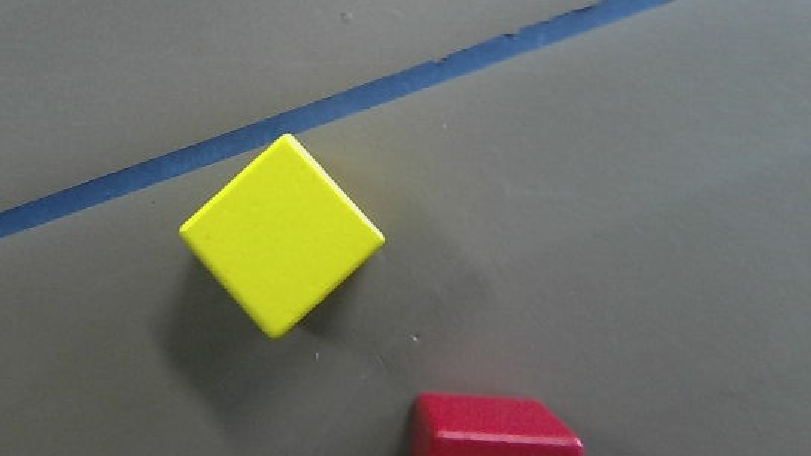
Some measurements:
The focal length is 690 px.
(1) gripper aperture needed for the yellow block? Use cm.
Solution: About 4.9 cm.
